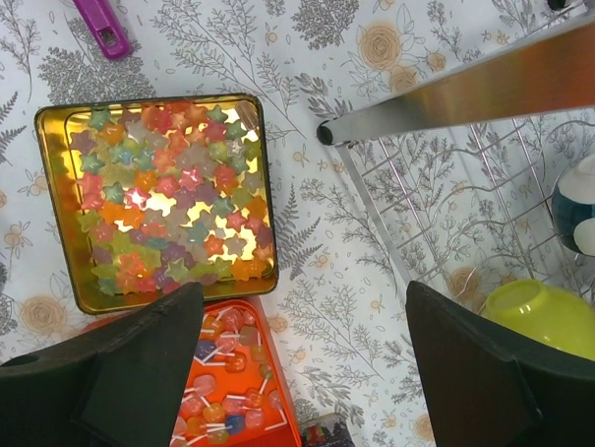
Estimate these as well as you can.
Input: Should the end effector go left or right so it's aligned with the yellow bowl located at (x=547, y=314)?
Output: Right.
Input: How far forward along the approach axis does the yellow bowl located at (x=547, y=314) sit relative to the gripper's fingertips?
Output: About 8.1 centimeters.
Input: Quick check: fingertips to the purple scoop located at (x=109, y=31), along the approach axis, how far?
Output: About 24.7 centimeters.
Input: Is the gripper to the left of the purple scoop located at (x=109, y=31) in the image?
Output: No.
